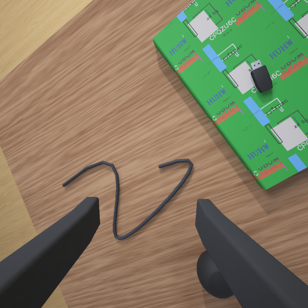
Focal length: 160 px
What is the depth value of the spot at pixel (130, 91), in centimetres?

19

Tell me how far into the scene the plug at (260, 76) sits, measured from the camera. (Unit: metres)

0.14

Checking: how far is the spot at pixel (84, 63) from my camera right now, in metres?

0.21

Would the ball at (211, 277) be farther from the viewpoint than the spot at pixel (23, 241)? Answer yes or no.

No.

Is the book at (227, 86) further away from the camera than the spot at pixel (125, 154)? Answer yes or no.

No.

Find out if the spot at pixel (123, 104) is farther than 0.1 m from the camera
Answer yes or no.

Yes.

